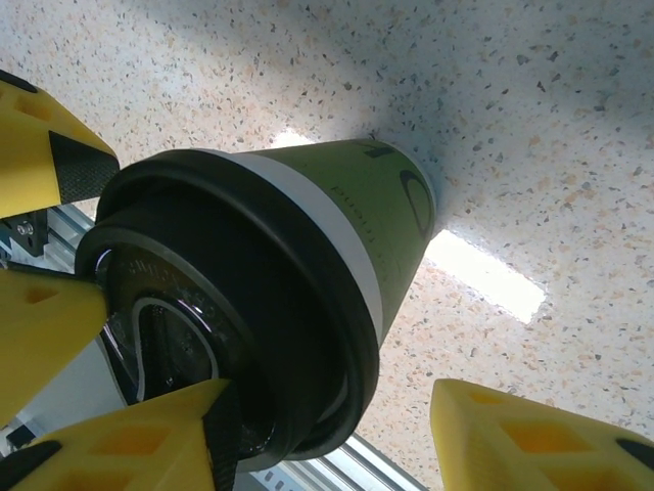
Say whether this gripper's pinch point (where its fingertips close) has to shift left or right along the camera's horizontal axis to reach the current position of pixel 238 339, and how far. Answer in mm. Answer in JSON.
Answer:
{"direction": "left", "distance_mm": 20}

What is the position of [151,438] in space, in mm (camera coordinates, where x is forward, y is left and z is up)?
(69, 31, -33)

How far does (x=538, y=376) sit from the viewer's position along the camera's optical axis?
0.616 ft

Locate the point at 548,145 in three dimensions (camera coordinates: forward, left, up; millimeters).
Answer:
(151, -83, 39)

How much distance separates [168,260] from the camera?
8.0 centimetres

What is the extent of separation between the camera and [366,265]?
9.5cm

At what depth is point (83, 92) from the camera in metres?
0.266

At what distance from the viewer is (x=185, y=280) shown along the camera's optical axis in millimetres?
83

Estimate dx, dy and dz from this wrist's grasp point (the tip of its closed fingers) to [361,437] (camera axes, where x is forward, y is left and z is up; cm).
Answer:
(17.1, -2.0, -8.9)

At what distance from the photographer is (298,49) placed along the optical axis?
18.3 cm

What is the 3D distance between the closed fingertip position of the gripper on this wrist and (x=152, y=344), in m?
0.048

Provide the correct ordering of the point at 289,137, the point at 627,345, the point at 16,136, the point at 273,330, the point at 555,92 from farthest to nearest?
the point at 289,137
the point at 627,345
the point at 555,92
the point at 16,136
the point at 273,330

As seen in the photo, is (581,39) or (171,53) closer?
(581,39)

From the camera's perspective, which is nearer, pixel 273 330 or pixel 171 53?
pixel 273 330

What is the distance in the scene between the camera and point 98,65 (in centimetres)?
25.0

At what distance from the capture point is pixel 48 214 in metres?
0.351

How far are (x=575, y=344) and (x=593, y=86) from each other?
106 mm

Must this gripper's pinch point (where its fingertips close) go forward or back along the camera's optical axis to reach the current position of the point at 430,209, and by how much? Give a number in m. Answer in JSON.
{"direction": "forward", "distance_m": 0.074}

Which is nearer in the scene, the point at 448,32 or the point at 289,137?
the point at 448,32

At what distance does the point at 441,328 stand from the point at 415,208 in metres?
0.085

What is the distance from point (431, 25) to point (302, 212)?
0.372ft

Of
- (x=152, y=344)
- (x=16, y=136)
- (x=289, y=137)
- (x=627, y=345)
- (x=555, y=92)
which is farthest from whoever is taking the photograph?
(x=289, y=137)

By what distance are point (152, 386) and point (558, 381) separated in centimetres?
17.4

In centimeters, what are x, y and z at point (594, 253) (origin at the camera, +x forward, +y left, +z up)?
(15.7, -10.5, -0.1)

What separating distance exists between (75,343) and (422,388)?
17.9 cm

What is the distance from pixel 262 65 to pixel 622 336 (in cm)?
20.1

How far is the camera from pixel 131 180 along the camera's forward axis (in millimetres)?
94
